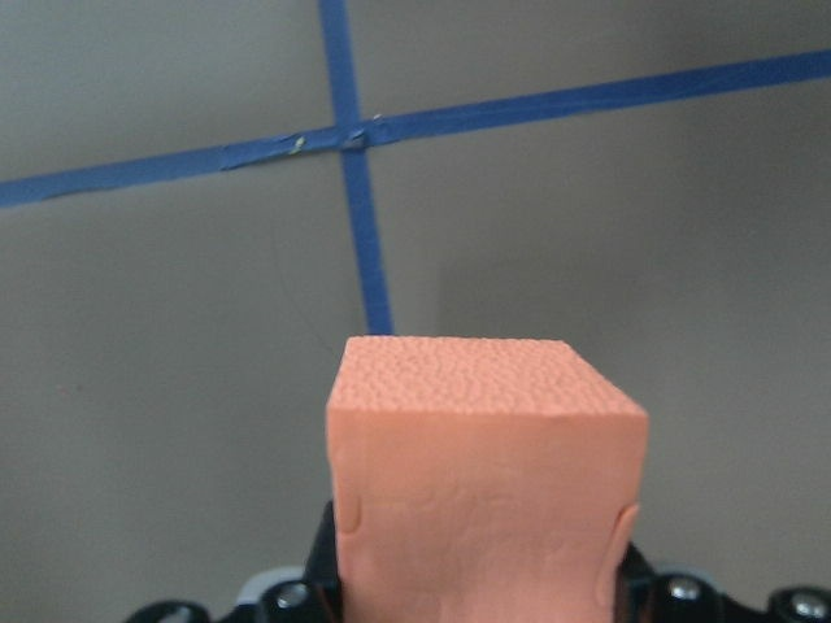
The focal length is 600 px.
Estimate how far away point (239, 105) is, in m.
0.228
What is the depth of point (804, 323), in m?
0.225
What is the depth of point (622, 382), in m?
0.229
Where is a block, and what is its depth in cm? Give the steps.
Location: (486, 457)
Edge pixels: (333, 479), (639, 479)
Size in the image = 639 - 333 = 306 px
True size ≈ 6.0 cm
Depth = focal length · true size / size in the image = 600 · 6.0 / 306 = 11.8 cm
